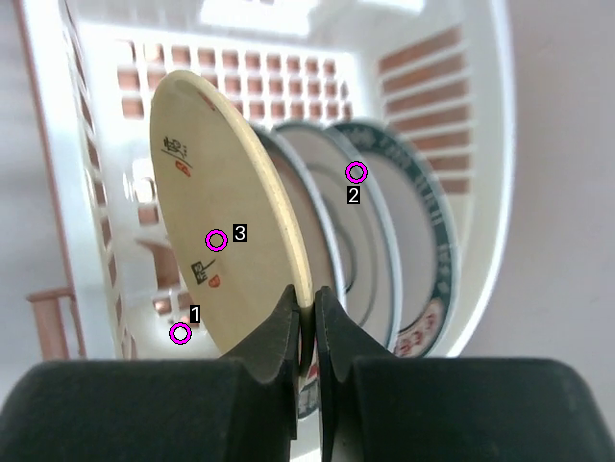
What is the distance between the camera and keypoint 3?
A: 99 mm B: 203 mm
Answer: B
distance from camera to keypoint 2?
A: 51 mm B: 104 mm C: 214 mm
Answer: C
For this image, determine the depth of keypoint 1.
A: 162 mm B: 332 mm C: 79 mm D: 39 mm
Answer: B
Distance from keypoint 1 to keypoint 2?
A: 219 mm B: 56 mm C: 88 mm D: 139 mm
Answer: A
